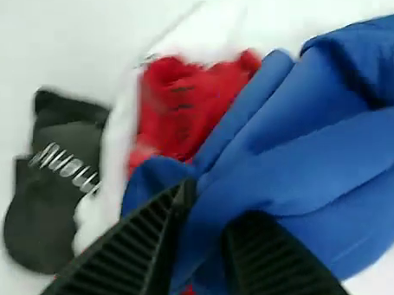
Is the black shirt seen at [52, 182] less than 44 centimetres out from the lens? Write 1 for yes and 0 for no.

1

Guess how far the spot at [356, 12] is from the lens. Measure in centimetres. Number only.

31.7

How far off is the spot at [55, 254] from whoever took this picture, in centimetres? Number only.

31.4

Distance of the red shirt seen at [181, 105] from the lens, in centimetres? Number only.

28.6

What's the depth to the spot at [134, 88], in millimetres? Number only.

320

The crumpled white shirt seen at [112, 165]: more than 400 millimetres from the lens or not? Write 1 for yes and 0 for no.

0

